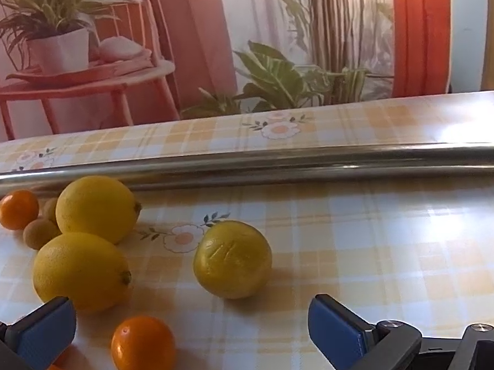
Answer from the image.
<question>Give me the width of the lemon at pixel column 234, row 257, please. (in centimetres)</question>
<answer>4.5 centimetres</answer>
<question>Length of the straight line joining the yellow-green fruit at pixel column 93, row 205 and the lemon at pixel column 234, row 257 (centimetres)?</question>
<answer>11.5 centimetres</answer>
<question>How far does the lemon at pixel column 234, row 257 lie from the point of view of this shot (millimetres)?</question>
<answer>232 millimetres</answer>
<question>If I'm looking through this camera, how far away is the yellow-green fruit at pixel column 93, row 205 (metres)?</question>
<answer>0.290 metres</answer>
